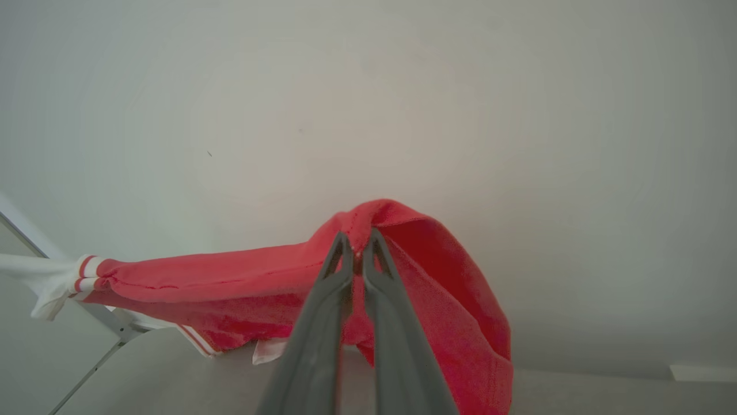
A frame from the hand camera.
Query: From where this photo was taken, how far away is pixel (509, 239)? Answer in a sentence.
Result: Measured from the camera, pixel (509, 239) is 0.30 m away.
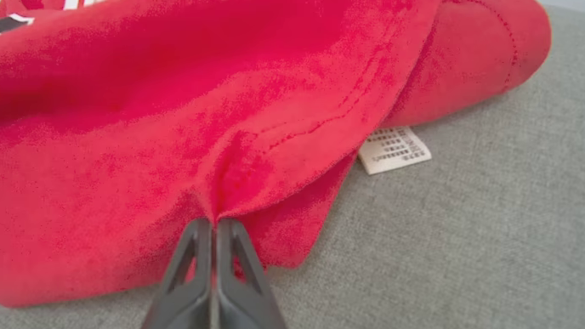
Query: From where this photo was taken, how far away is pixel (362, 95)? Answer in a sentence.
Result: Measured from the camera, pixel (362, 95) is 0.14 m away.
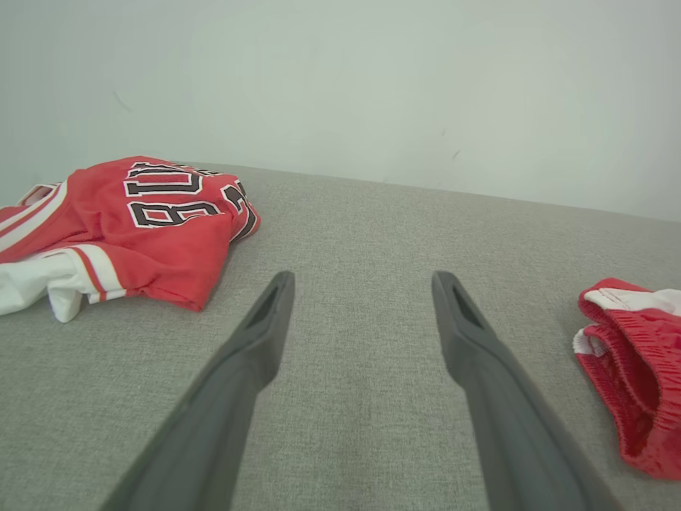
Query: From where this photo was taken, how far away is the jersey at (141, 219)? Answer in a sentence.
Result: Measured from the camera, the jersey at (141, 219) is 0.26 m away.
